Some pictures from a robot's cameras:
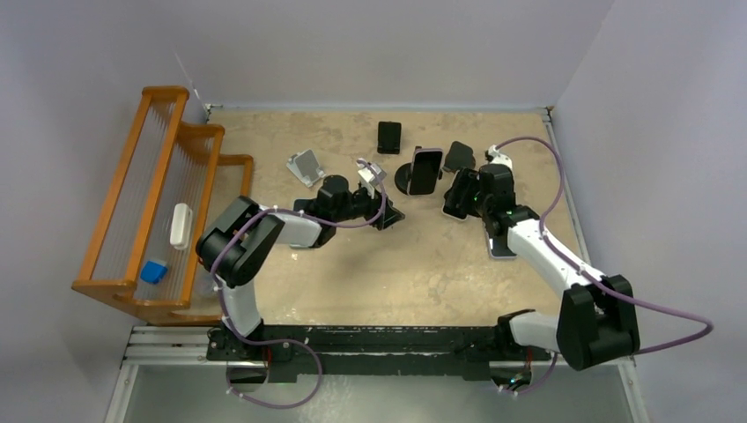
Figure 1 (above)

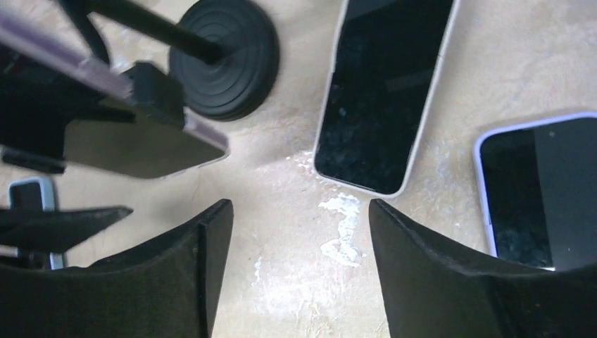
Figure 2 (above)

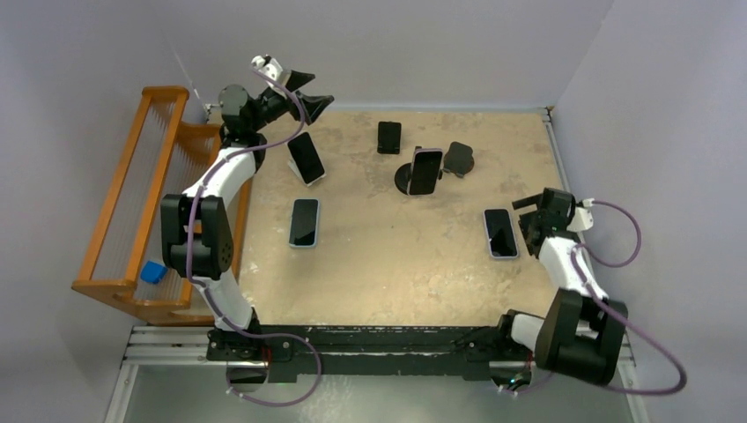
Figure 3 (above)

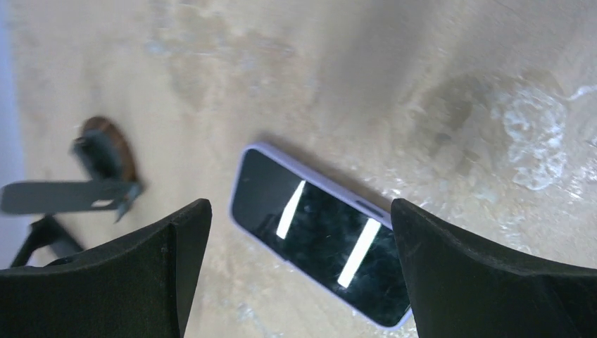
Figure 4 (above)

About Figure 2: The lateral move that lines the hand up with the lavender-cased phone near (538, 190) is 15.1 cm to the right.
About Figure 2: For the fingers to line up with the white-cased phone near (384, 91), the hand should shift 6.0 cm to the right.
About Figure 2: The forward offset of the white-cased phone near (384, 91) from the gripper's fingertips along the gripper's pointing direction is 10.5 cm.
